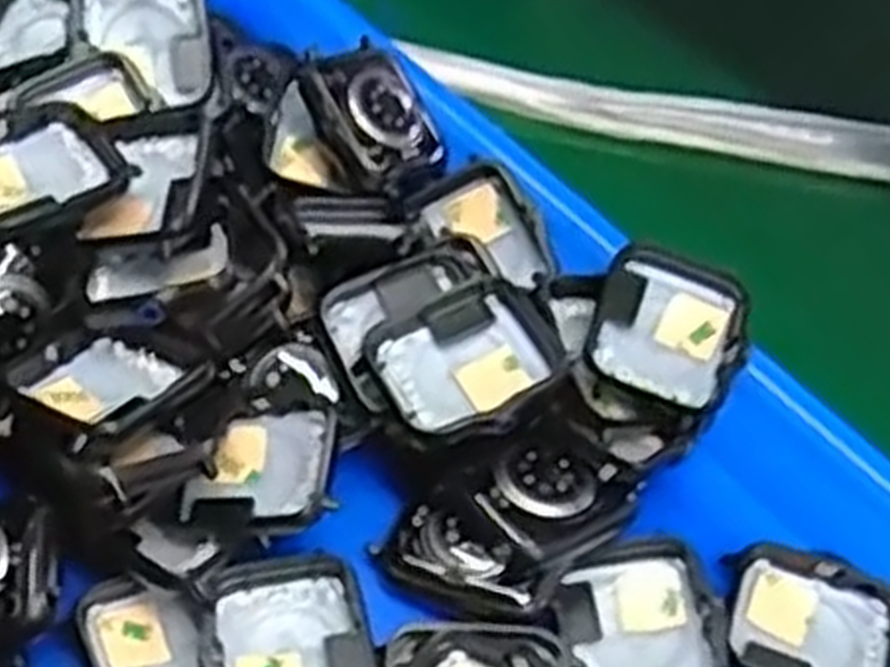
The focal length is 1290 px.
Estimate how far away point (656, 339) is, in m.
0.323
